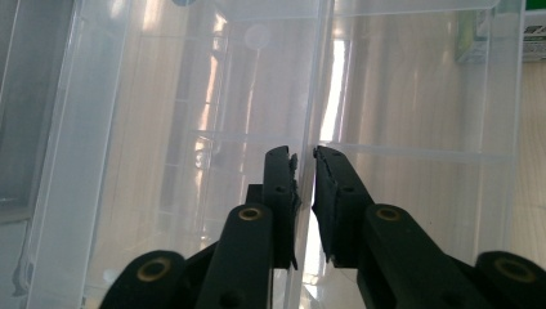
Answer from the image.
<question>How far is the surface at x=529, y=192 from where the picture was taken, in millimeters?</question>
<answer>About 230 mm from the camera.</answer>
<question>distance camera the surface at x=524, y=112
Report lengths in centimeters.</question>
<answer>That's 23.6 cm.</answer>
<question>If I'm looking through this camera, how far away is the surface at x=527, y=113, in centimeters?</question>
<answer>Looks like 23.5 cm.</answer>
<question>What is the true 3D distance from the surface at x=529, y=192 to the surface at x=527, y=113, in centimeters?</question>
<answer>Approximately 6.6 cm.</answer>
